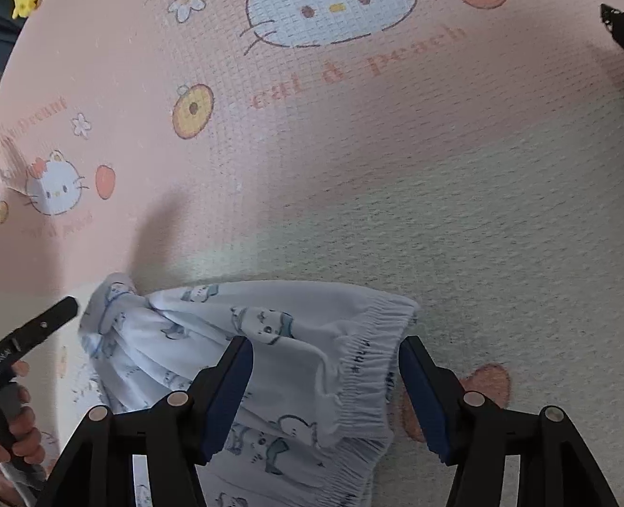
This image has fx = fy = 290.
Straight-line distance, point (x=503, y=277) to the mat at (x=376, y=148)?
Options: 106 mm | 32 mm | 59 mm
-> 106 mm
Is point (x=503, y=277) nearer the camera than the mat at (x=376, y=148), or is it the reverse?
Options: the mat at (x=376, y=148) | point (x=503, y=277)
-> point (x=503, y=277)
Estimate the distance between the camera and point (x=309, y=152).
Options: 67 mm | 193 mm | 40 mm | 114 mm
-> 193 mm
What's the range from the camera to point (x=480, y=369)?
Options: 231 mm | 154 mm | 345 mm | 103 mm
-> 103 mm
depth from camera for point (x=144, y=97)
Options: 498 mm | 271 mm
-> 271 mm
Along the viewing direction, how far away is point (x=473, y=332)?
Options: 111 mm | 66 mm
-> 111 mm
